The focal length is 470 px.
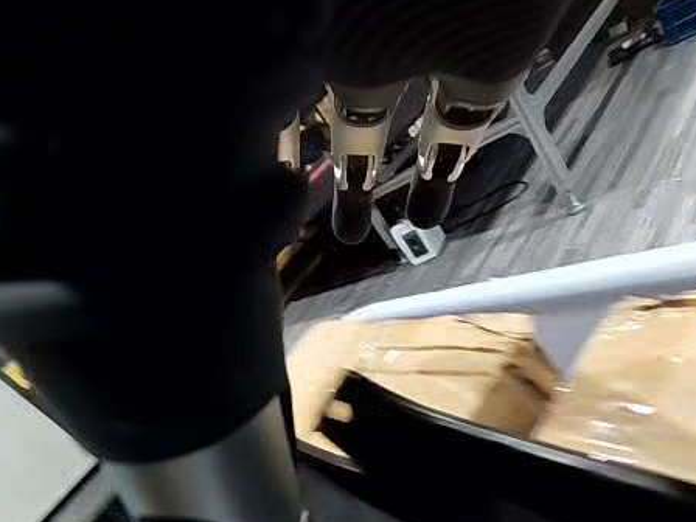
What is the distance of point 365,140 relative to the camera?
0.14m

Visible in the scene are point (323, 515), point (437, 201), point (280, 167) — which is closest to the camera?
point (280, 167)

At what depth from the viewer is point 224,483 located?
0.06 metres

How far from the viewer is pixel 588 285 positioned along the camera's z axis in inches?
4.42

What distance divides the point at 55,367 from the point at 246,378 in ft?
0.07

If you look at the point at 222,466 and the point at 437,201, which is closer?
the point at 222,466

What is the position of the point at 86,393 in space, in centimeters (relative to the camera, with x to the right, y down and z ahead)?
(-3.0, 1.5, 5.2)

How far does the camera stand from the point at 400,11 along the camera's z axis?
73mm

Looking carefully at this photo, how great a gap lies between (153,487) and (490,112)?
0.391 ft

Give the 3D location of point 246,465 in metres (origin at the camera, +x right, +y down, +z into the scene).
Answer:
(-0.014, 0.027, 0.060)

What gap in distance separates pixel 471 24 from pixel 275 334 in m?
0.06

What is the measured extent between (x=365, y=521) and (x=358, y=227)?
0.345 feet

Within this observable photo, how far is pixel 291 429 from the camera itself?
0.07 metres

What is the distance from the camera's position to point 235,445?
59 millimetres

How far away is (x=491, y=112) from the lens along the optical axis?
13.3 cm

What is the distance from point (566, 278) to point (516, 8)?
0.217 feet

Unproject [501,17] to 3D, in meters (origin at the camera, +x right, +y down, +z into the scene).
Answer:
(0.023, -0.036, 0.077)

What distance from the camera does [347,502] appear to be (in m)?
0.12

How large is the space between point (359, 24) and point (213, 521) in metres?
0.07

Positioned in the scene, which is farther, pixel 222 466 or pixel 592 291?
pixel 592 291

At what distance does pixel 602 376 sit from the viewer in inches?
2.75

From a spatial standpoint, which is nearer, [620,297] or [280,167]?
[280,167]

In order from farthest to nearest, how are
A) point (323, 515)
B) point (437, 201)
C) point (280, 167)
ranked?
1. point (437, 201)
2. point (323, 515)
3. point (280, 167)
